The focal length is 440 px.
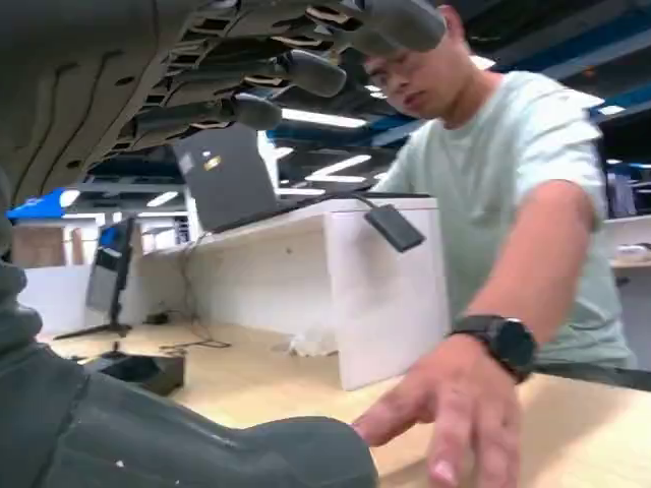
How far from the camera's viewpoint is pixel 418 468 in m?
0.332

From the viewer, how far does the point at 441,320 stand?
0.641 meters

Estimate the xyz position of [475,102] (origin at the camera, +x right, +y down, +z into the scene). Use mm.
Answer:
(259, -245, 760)

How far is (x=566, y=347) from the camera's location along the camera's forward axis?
764 millimetres

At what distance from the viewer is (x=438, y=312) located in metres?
0.639

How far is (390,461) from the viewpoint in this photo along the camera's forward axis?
1.143ft

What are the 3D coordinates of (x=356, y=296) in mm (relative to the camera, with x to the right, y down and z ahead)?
(40, 67, 567)

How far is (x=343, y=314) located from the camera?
55.4cm

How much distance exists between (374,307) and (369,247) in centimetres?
7.9

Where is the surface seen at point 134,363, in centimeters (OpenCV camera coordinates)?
(-27.1, 17.0, 62.7)

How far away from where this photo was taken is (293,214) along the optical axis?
0.619 metres

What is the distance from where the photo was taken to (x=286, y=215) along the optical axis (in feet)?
2.079

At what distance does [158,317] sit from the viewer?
5.257 feet
